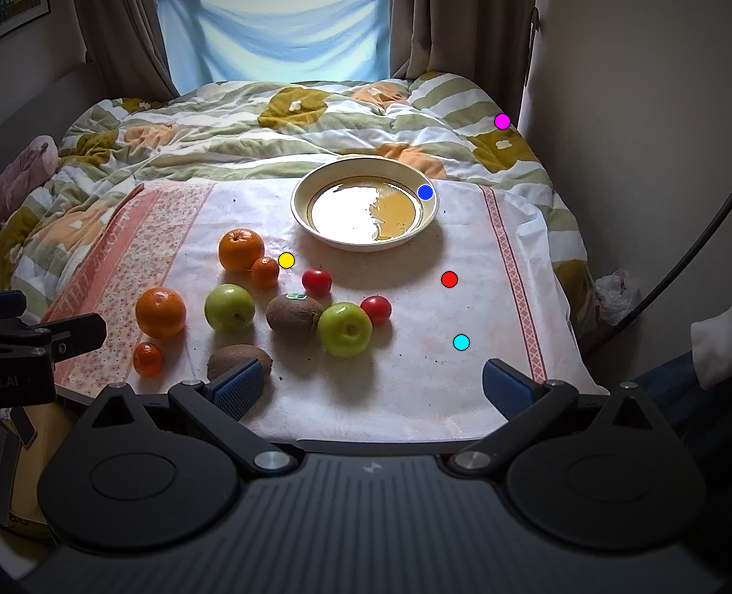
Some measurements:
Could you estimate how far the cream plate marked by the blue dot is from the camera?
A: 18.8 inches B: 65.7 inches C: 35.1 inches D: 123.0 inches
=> A: 18.8 inches
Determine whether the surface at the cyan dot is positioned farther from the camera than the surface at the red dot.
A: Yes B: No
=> B: No
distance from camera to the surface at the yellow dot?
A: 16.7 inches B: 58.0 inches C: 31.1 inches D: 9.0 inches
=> A: 16.7 inches
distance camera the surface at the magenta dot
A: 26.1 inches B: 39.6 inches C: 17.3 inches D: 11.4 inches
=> B: 39.6 inches
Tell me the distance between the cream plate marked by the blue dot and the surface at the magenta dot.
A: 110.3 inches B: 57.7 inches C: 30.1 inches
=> C: 30.1 inches
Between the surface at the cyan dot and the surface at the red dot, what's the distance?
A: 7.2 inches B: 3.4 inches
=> B: 3.4 inches
